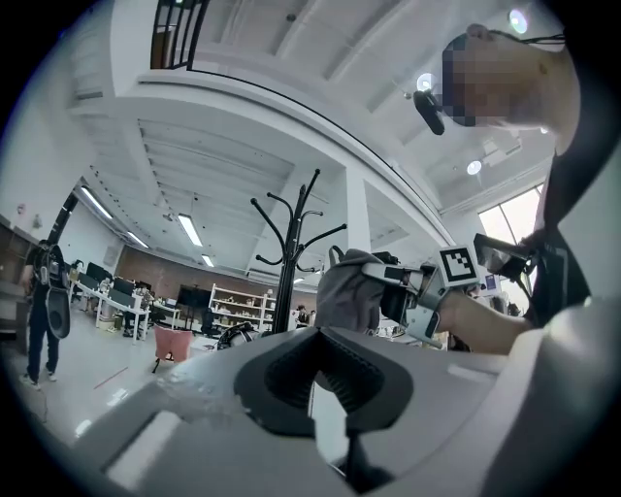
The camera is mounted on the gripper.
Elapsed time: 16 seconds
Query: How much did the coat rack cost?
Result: I can't tell its price from the photo.
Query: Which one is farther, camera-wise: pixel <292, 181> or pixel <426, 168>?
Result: Pixel <426, 168>.
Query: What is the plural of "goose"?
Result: Geese
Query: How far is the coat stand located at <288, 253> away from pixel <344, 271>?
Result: Approximately 0.29 m.
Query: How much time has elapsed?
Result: 16 seconds have elapsed.
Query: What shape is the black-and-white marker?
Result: Square
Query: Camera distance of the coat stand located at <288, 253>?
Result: Approximately 0.52 m.
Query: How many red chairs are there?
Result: One
